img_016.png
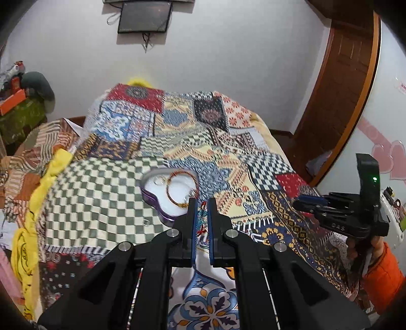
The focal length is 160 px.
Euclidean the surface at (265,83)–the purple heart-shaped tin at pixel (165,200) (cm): 173.7
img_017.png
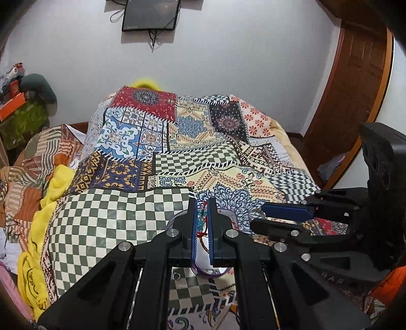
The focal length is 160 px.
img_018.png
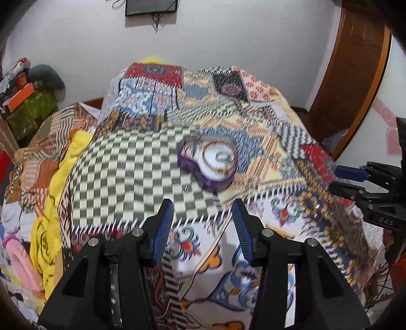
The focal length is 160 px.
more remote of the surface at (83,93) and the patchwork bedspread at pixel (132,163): surface at (83,93)
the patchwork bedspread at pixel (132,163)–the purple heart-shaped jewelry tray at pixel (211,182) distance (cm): 13.2
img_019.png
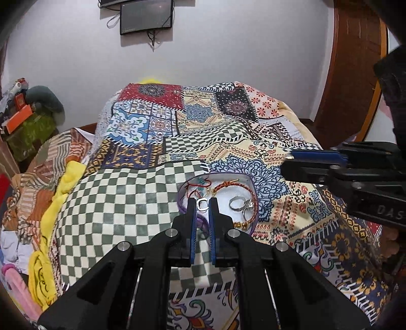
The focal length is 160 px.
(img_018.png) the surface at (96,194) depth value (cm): 19.8
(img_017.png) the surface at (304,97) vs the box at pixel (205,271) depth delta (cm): 140.9
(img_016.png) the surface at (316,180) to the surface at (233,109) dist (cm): 100.9
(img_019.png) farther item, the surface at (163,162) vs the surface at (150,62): surface at (150,62)
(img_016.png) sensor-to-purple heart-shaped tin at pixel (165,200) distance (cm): 22.9
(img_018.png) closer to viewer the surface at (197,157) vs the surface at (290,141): surface at (197,157)
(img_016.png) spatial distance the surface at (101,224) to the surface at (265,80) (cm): 181.9
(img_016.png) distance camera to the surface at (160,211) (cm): 21.1
